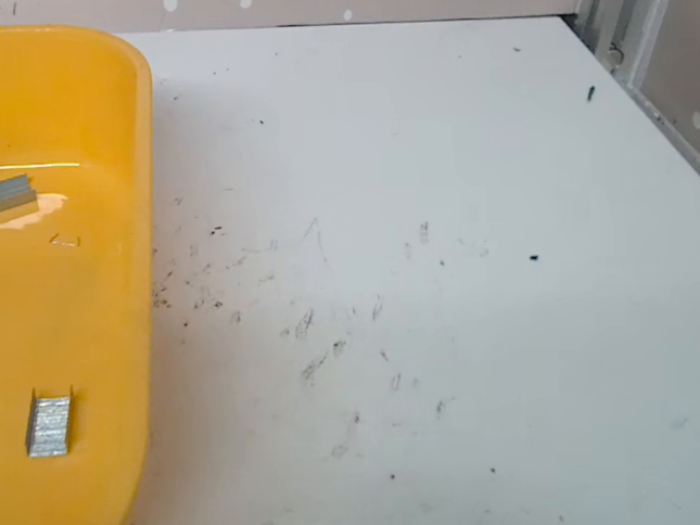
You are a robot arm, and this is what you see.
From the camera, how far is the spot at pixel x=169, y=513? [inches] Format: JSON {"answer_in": 8.5}
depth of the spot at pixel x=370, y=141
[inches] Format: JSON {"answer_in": 14.4}
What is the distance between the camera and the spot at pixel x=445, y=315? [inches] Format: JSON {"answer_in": 11.3}
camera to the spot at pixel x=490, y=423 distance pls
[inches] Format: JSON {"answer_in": 10.0}
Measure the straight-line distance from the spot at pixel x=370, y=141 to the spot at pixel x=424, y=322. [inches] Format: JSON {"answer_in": 4.5}
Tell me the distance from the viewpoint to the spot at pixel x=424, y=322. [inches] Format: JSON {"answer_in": 11.2}
